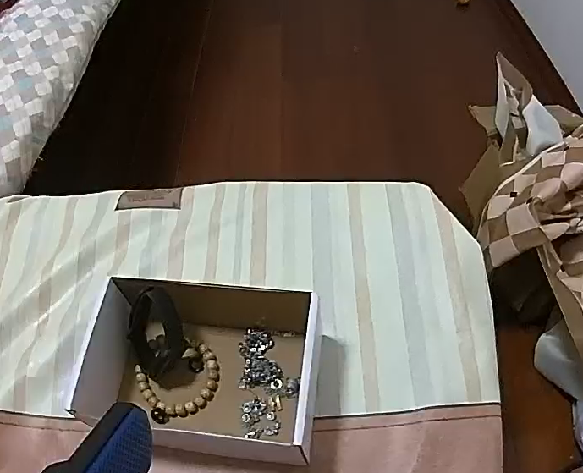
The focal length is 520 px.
Need depth of the spot at pixel (x=563, y=333) from the camera.

~0.760 metres.

More than 2.1 metres between the camera and the spot at pixel (x=291, y=111)?

No.

Tell me if the spot at pixel (x=400, y=251) is nearer to the camera than 0.2 metres.

No.

How far are the spot at pixel (x=72, y=347) and the spot at pixel (x=400, y=251) from each other?

~0.327 metres.

Which of the spot at pixel (x=542, y=63) and the spot at pixel (x=141, y=281) is the camera farther from?

The spot at pixel (x=542, y=63).

I need the actual distance from the spot at pixel (x=141, y=281) to the spot at pixel (x=177, y=63), not the on-screen one.

~1.247 metres.

